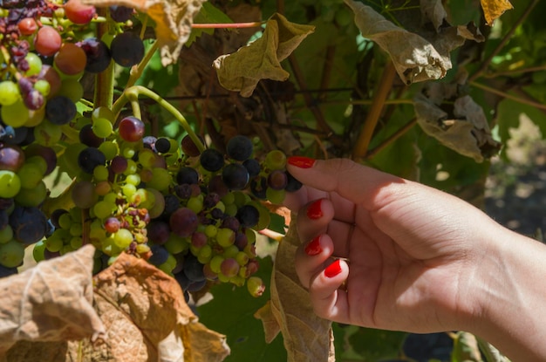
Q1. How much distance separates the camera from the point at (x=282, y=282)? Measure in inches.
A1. Depth: 26.9 inches.

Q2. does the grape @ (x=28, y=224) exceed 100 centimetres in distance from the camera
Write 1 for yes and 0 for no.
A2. 0

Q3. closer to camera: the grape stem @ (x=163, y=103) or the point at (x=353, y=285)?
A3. The grape stem @ (x=163, y=103), it seems.

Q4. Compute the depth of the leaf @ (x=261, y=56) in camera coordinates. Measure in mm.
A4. Its depth is about 602 millimetres.

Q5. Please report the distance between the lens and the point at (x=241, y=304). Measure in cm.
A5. Its depth is about 81.6 centimetres.

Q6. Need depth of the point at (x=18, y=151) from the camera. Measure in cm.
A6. Around 50.9 centimetres.

